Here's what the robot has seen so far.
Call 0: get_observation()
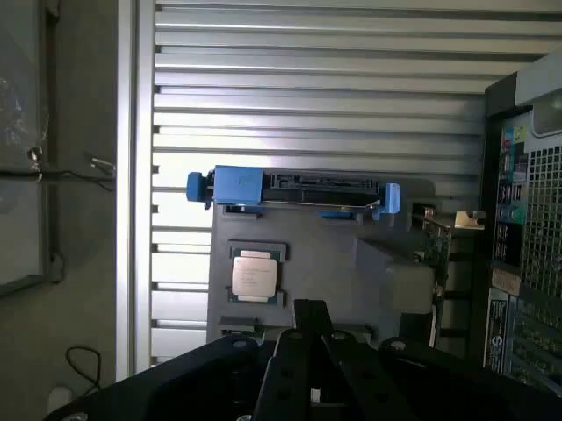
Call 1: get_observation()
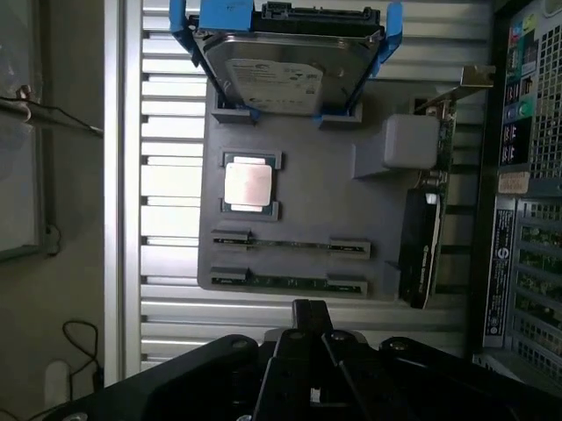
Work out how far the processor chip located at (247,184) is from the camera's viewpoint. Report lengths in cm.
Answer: 31.4
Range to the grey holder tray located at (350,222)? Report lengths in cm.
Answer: 32.8
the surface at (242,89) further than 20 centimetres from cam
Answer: Yes
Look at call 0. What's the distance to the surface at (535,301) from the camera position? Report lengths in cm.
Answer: 26.8
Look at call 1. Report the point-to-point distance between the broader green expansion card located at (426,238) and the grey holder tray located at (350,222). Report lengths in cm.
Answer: 8.4
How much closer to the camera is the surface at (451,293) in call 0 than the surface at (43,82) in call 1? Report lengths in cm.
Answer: 83.8
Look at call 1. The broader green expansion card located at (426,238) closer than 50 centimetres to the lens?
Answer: Yes
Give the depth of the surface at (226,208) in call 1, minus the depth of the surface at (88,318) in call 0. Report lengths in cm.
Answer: -93.2
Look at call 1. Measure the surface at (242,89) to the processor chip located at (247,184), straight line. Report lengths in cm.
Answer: 8.8
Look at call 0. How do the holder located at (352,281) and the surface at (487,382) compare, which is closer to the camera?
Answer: surface at (487,382)
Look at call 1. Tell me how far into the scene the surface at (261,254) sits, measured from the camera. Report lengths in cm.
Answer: 33.2
